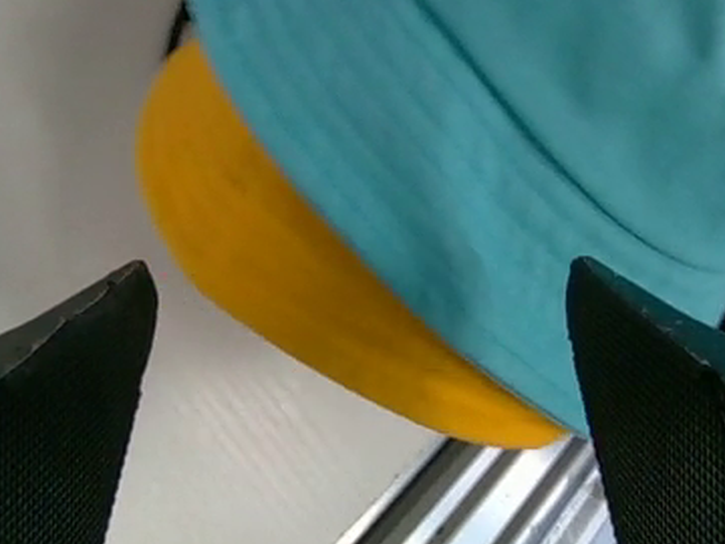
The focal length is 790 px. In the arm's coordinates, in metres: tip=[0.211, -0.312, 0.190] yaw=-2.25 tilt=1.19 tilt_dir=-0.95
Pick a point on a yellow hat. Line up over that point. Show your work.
Yellow hat: at (301, 277)
Where the gripper would land: (254, 293)
Gap right in the image ≈ 0.007 m
Gap up in the image ≈ 0.003 m
Image right, in the arm's axes = (cos(yaw), sin(yaw)) = (cos(-2.25), sin(-2.25)) = (-0.628, -0.778)
Image up, in the arm's axes = (-sin(yaw), cos(yaw)) = (0.778, -0.628)
Move = gap right · image right + gap up · image up = 0.007 · (-0.628, -0.778) + 0.003 · (0.778, -0.628) = (-0.002, -0.007) m
Target = tip + move = (0.211, -0.312) + (-0.002, -0.007) = (0.209, -0.319) m
Length of the move = √((-0.002)² + (-0.007)²) = 0.007 m
Lined up before the move (within 0.02 m)? 0.007 < 0.02, so yes
